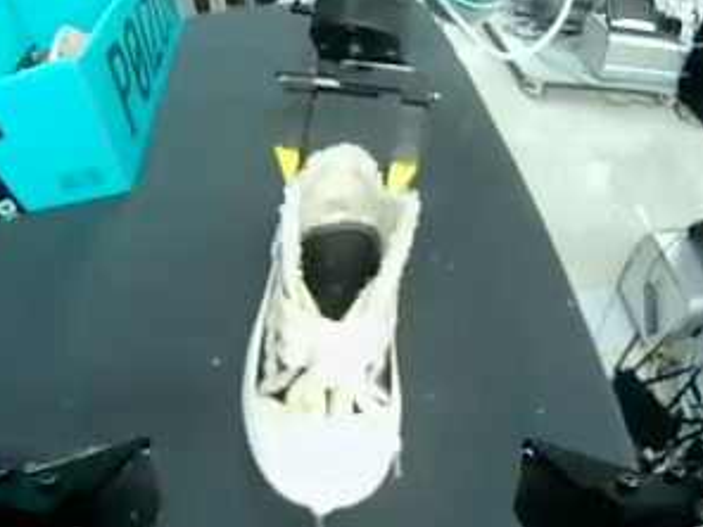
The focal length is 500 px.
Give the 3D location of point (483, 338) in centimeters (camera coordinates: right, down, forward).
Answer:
(9.6, 5.4, 35.3)

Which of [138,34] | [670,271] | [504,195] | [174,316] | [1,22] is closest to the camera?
[174,316]

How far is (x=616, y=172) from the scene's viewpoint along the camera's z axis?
5.139ft

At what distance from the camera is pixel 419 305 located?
1.223 ft

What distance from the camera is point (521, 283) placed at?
1.256ft

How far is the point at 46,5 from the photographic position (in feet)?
1.996

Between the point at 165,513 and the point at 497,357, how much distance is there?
0.826 ft

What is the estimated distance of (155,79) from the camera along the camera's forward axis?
0.540 meters

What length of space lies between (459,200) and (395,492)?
0.259m

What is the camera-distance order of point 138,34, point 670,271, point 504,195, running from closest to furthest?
point 504,195 → point 138,34 → point 670,271

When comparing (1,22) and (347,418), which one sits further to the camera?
(1,22)

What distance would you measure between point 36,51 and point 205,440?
28.19 inches

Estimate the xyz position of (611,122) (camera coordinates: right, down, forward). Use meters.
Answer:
(1.031, -0.567, 1.748)

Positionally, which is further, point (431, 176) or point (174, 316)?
point (431, 176)

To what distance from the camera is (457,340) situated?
0.352 meters

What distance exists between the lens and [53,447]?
301mm

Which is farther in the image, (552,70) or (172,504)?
(552,70)

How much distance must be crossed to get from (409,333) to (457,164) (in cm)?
19.2

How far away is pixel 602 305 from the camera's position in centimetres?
112.6

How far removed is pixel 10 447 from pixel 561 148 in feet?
5.760

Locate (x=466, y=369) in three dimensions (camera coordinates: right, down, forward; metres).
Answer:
(0.080, 0.073, 0.338)

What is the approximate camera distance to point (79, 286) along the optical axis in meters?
0.390

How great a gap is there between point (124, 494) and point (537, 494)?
89 mm
